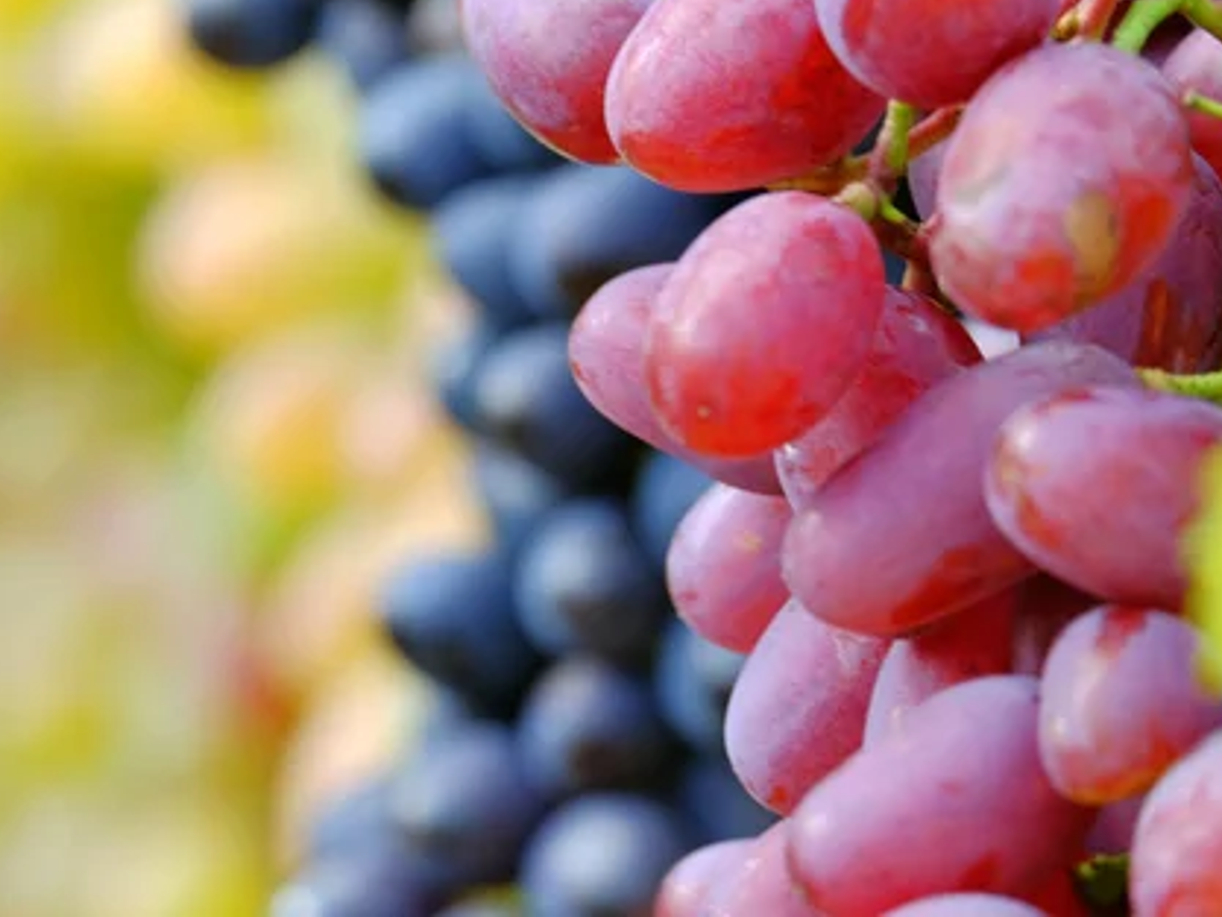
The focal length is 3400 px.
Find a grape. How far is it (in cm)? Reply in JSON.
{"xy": [927, 502], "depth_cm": 27.7}
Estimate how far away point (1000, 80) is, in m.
0.271
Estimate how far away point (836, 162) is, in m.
0.299
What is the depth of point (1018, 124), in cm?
26.4
